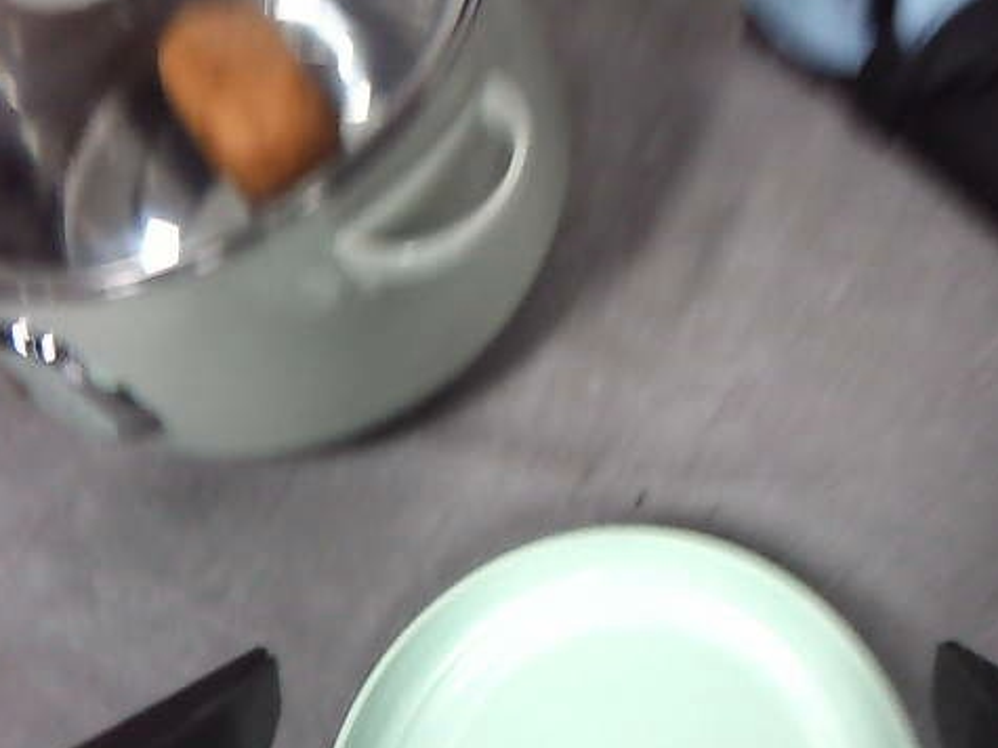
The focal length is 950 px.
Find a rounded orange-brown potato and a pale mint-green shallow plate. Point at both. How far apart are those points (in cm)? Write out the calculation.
Rounded orange-brown potato: at (259, 116), depth ~ 35.4 cm
Pale mint-green shallow plate: at (627, 746), depth ~ 32.8 cm
Difference across the image ~ 26.3 cm
Depth difference = 35.4 - 32.8 = 2.6 cm
Straight-line distance = sqrt(difference across the image**2 + depth difference**2) = sqrt(26.3**2 + 2.6**2) = 26.4 cm
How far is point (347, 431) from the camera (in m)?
0.369
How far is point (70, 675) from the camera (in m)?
0.380
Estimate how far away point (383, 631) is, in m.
0.365
